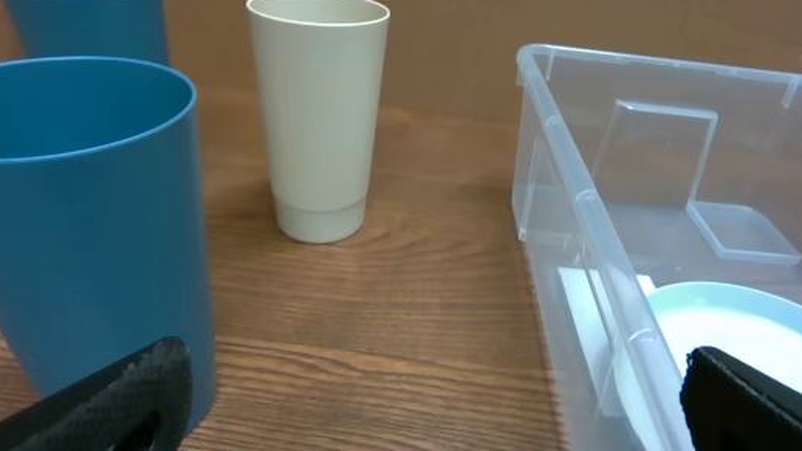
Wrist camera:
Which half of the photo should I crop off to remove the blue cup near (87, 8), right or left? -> left
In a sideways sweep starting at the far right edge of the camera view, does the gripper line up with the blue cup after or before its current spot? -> after
